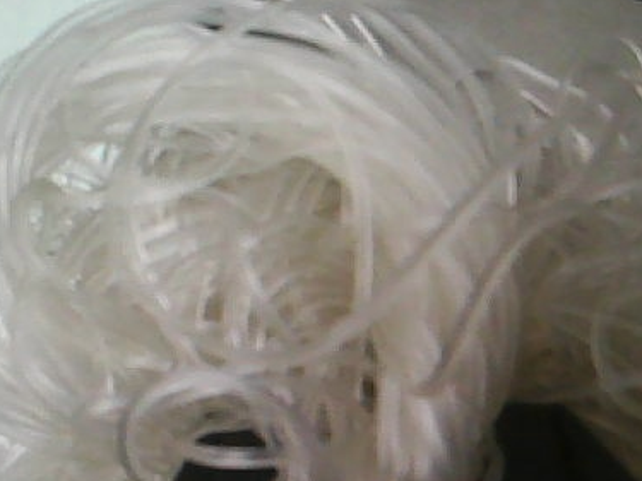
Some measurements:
The spot at (641, 29) is at a depth of 18.8 cm.
Seen from the camera, the spot at (81, 0) lies at a depth of 20.6 cm.
Judging by eye, the spot at (59, 216) is 12.6 cm from the camera.
The depth at the spot at (321, 382) is 10.5 cm.
Taking depth into account, the spot at (641, 29) and the spot at (629, 291) are 9.7 cm apart.
